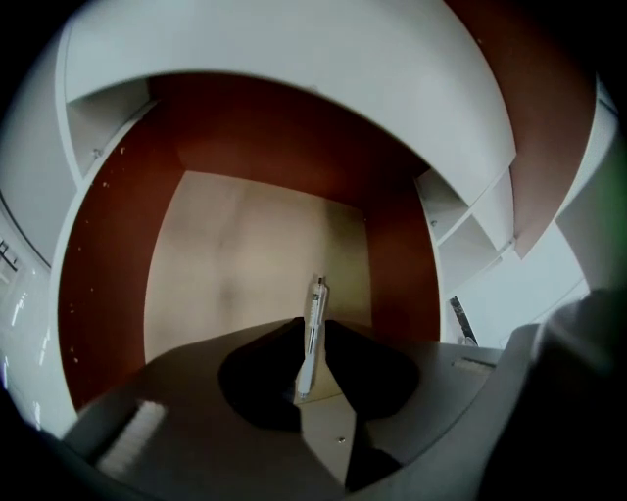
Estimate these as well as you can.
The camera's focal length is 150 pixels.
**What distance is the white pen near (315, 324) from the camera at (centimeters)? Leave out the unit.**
15

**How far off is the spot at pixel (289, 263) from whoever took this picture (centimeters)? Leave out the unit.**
17

